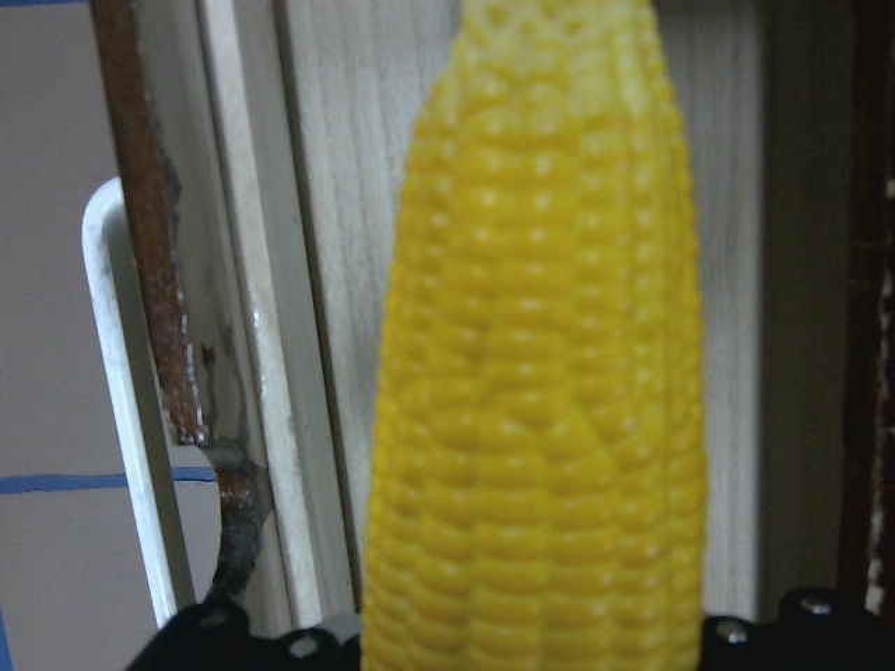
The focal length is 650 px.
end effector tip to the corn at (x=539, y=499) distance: 9 cm
